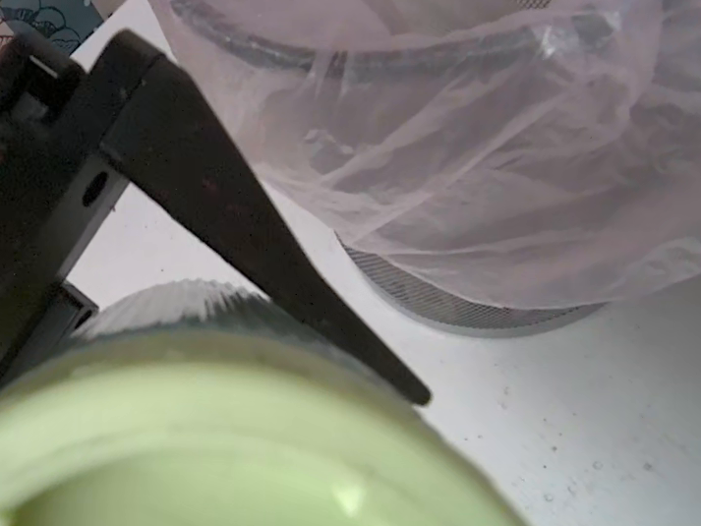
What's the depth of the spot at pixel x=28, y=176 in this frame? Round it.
11 centimetres
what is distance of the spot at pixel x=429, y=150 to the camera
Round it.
22 centimetres
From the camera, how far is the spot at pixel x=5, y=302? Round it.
12 centimetres
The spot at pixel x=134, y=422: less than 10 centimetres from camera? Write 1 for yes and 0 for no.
1
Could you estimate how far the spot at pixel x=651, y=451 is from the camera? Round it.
41 centimetres
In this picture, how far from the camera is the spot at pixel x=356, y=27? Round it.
21 centimetres
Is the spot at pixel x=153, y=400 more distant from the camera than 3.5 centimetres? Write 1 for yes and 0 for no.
1
